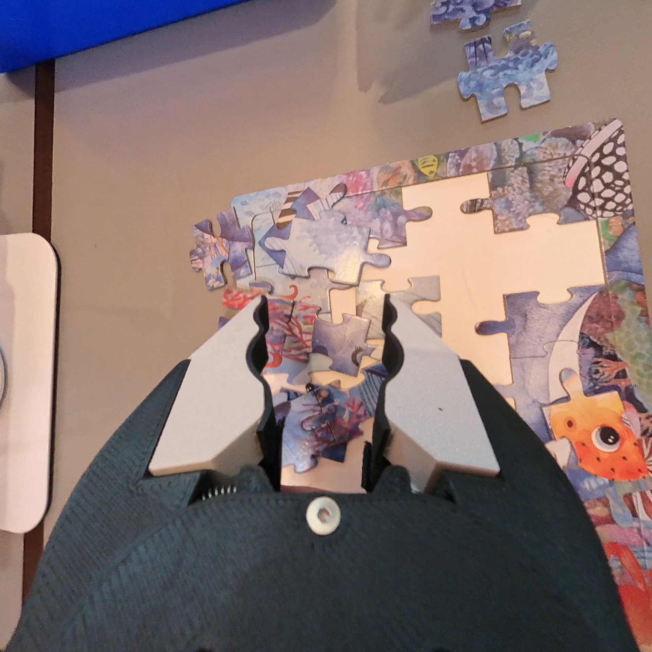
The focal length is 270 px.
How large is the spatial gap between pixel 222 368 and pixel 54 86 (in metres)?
0.303

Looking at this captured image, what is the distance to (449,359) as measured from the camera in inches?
3.57

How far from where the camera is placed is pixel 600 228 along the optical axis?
0.138 metres

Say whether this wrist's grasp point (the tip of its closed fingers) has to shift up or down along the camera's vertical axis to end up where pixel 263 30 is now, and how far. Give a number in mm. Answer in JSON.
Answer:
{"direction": "up", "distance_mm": 180}

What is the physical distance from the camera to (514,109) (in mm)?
149

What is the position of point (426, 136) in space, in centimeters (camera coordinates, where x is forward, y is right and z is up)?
(15.7, 5.8, 10.9)

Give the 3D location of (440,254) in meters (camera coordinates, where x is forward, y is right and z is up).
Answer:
(0.154, 0.065, 0.040)

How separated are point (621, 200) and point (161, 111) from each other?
0.938 ft

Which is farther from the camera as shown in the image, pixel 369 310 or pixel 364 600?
pixel 369 310

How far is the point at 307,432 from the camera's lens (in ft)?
0.544

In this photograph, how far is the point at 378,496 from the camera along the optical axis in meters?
0.052

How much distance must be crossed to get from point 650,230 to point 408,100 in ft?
0.466

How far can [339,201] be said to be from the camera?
0.546 feet

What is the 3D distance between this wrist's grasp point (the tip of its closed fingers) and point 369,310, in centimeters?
2.8

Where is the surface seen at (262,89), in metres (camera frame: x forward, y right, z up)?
(0.179, -0.042, 0.155)

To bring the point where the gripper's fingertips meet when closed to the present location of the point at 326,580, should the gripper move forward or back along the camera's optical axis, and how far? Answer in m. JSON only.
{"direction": "back", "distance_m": 0.110}

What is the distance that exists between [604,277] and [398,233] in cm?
10.4

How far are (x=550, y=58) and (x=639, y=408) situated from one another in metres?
0.185

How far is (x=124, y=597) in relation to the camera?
0.132ft

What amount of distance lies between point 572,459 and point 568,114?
7.00 inches

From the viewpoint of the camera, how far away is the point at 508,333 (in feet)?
0.476

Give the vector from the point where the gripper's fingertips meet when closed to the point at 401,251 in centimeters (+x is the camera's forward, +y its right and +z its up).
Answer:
(0.6, 4.3, 2.8)

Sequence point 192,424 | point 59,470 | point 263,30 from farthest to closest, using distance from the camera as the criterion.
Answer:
point 59,470
point 263,30
point 192,424

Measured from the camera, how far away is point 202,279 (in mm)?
184

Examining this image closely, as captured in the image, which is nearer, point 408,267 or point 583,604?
point 583,604

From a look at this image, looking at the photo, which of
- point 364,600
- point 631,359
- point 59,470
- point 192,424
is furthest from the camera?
point 59,470
